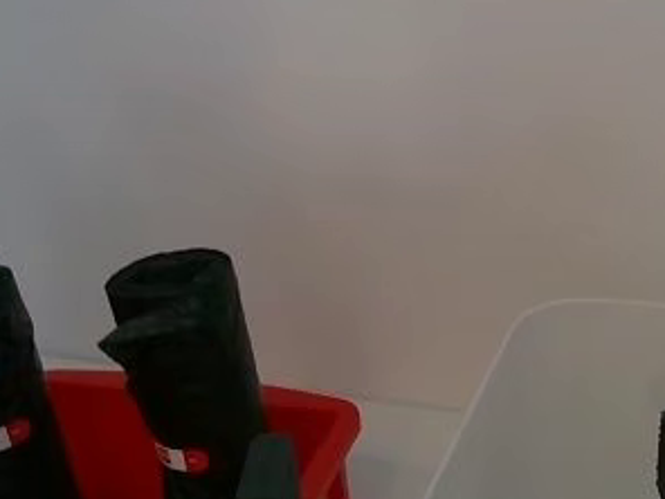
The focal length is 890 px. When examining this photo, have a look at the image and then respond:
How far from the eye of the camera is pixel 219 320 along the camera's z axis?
33.9 cm

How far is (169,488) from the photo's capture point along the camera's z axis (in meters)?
0.375

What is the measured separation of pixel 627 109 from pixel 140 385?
242mm

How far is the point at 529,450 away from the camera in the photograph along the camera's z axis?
1.269ft

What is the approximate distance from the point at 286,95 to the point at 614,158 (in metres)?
0.172

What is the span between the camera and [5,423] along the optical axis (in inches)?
15.32

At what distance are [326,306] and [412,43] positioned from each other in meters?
0.168

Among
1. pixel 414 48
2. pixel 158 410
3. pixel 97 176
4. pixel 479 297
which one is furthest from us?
pixel 97 176

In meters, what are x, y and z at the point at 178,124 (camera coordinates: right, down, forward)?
(-0.084, -0.070, 0.503)

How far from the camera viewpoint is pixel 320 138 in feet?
1.544

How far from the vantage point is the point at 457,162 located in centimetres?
44.5

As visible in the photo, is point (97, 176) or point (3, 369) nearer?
point (3, 369)

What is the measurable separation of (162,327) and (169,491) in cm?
8.2

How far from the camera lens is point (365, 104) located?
45.1 cm

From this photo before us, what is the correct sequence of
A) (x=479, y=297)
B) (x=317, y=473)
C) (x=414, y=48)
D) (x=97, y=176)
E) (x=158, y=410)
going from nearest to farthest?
(x=158, y=410) → (x=317, y=473) → (x=414, y=48) → (x=479, y=297) → (x=97, y=176)

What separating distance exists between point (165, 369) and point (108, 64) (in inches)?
8.95

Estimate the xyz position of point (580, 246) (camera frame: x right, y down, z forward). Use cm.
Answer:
(12.5, -0.2, 43.7)

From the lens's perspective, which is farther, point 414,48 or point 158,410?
point 414,48

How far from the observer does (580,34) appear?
0.389 meters

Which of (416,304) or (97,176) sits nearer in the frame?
(416,304)

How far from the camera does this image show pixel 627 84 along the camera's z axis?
390 millimetres

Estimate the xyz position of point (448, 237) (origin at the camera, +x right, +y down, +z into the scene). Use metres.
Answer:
(0.062, -0.007, 0.467)

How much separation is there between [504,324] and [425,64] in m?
0.149
